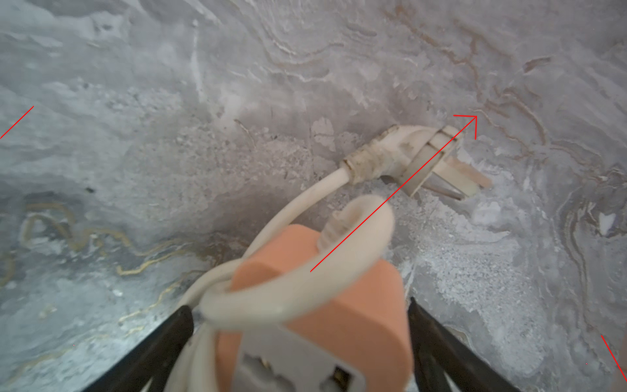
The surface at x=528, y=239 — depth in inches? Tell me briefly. It's roughly 6 inches from the lens.
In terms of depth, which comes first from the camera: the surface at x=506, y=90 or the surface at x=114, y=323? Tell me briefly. The surface at x=114, y=323 is closer.
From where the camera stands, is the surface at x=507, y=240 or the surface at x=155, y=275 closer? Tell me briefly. The surface at x=155, y=275.
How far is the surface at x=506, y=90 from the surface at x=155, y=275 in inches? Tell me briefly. Around 9 inches, point to point.
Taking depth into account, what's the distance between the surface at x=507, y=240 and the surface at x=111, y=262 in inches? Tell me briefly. Straight line: 9 inches.
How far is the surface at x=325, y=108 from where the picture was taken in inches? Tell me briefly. Its depth is about 4 inches.
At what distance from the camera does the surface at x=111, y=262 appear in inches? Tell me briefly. Somewhere near 4 inches.
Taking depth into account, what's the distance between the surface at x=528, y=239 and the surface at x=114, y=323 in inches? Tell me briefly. My estimate is 10 inches.
